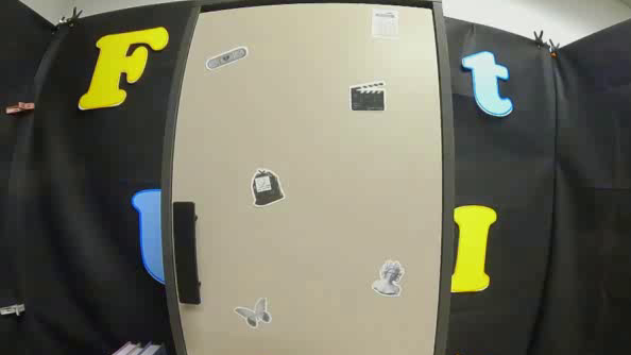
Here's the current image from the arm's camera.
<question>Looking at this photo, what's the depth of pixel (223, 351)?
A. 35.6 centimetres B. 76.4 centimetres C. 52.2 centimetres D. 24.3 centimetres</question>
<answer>A.</answer>
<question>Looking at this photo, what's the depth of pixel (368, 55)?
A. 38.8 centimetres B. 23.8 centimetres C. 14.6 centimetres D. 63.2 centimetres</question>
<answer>A.</answer>
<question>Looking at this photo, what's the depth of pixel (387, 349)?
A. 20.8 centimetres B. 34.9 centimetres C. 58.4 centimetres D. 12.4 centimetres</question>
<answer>B.</answer>
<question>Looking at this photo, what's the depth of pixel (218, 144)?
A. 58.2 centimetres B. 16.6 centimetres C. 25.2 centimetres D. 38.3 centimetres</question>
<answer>D.</answer>
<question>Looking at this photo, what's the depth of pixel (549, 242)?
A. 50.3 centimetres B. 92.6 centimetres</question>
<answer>B.</answer>
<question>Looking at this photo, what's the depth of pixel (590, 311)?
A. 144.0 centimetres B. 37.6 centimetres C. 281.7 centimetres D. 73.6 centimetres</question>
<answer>D.</answer>
